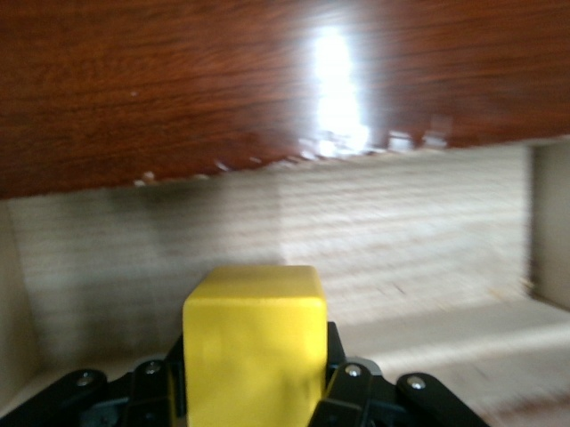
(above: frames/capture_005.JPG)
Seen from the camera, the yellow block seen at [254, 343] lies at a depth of 117 mm.
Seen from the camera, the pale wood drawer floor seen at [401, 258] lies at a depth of 210 mm.
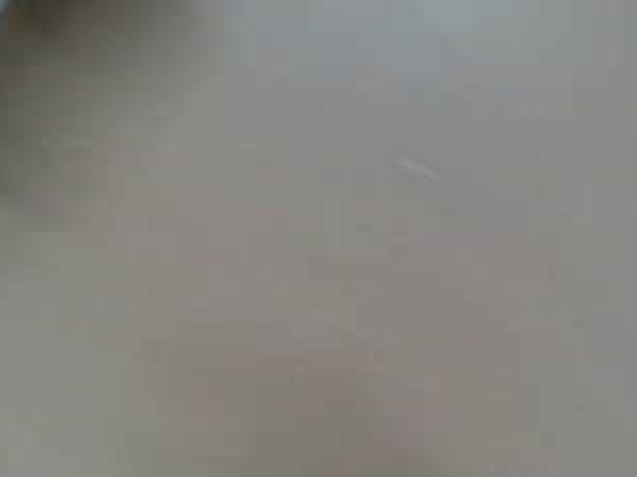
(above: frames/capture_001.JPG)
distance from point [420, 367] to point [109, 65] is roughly 282 mm
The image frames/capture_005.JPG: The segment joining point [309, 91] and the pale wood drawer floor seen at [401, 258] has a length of 140 mm.
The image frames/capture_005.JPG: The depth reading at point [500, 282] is 221 mm.
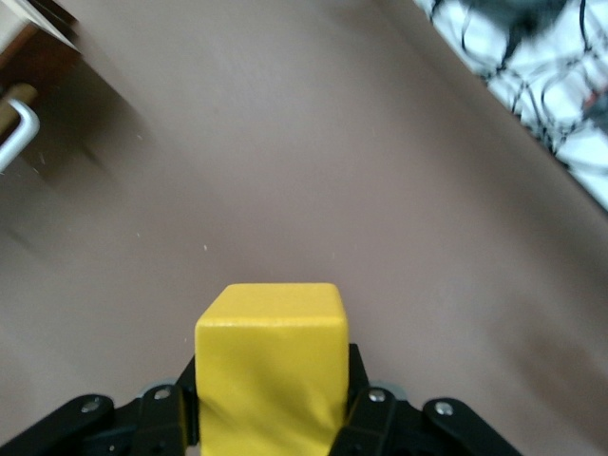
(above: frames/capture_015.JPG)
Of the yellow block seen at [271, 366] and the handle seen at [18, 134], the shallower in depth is the yellow block.
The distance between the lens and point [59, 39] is 423 mm.
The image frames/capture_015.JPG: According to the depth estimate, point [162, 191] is 547 mm from the camera.
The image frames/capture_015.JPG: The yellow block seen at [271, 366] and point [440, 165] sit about 489 mm from each other.
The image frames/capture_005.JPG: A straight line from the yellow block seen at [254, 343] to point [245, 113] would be 75 mm long.
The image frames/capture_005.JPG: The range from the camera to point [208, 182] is 191 mm.
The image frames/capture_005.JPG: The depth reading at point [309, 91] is 104 mm.
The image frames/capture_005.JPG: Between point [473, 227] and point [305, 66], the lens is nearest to point [305, 66].
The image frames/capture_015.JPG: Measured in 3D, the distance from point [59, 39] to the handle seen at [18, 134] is 126 mm.
